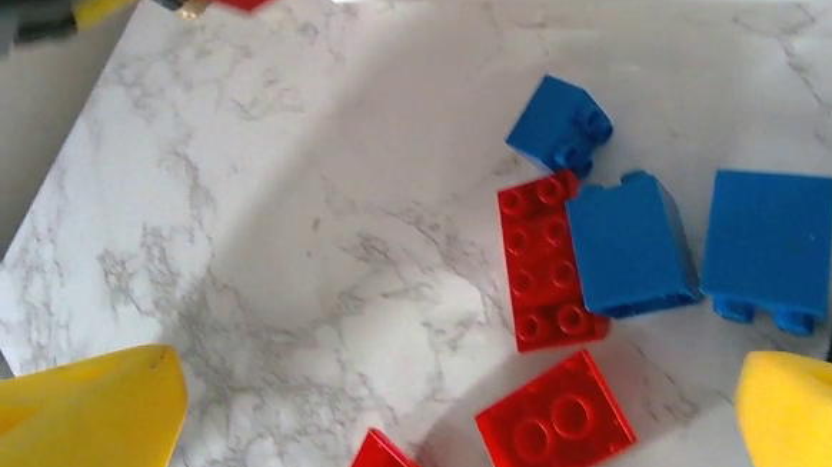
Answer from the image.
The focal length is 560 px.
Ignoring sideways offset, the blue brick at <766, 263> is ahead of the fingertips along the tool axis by 6.2 centimeters.
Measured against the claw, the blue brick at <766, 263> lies right.
